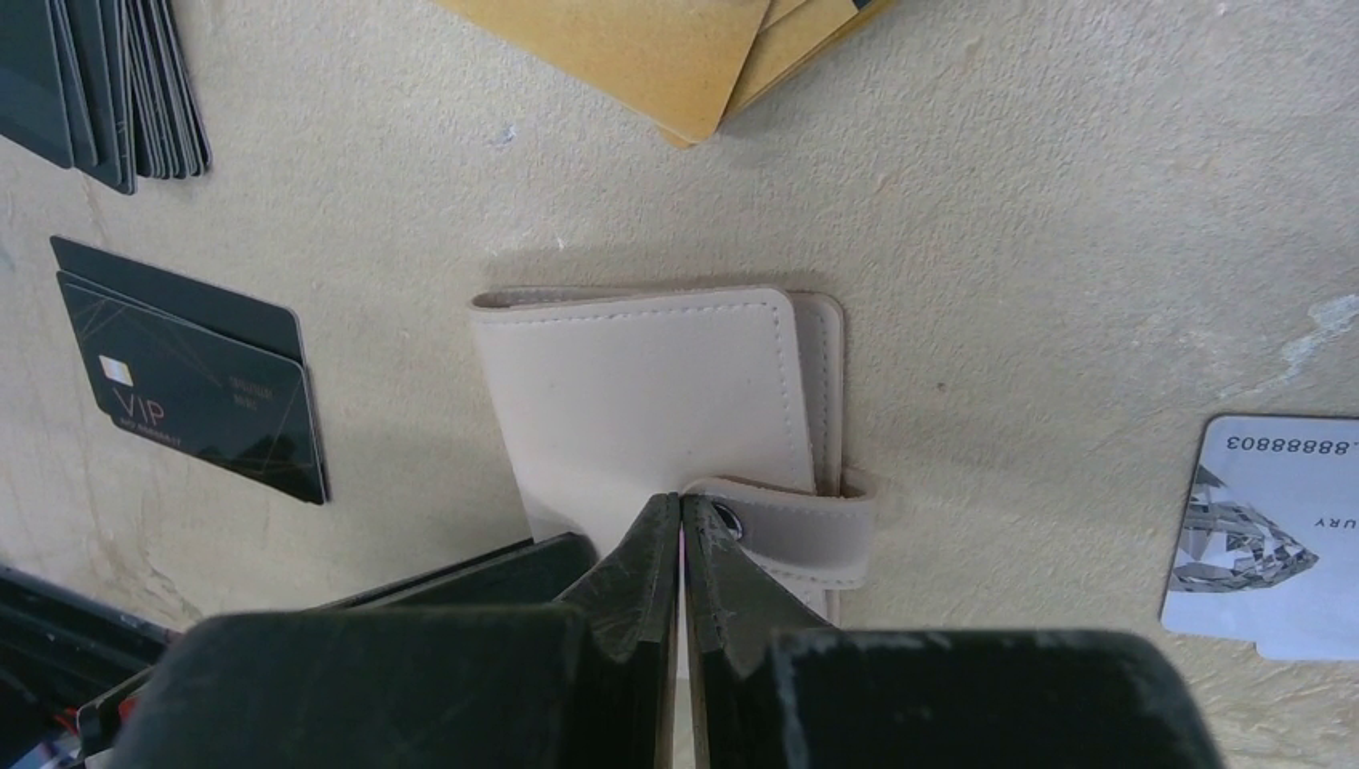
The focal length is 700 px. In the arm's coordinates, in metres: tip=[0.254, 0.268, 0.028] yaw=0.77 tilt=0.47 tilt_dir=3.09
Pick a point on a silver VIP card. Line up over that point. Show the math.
Silver VIP card: at (1262, 585)
Going straight down, the gripper lands at: (713, 465)
Gap right in the picture ≈ 0.114 m
Gap up in the picture ≈ -0.005 m
Picture right, in the arm's axes = (cos(yaw), sin(yaw)) = (cos(0.77), sin(0.77)) = (0.718, 0.696)
Picture up, in the arm's axes = (-sin(yaw), cos(yaw)) = (-0.696, 0.718)
Move = gap right · picture right + gap up · picture up = 0.114 · (0.718, 0.696) + (-0.005) · (-0.696, 0.718) = (0.085, 0.076) m
New position = tip + move = (0.254, 0.268) + (0.085, 0.076) = (0.339, 0.344) m
Length of the move = √(0.085² + 0.076²) = 0.114 m
Lined up already (within 0.02 m)? 0.114 ≥ 0.02, so no
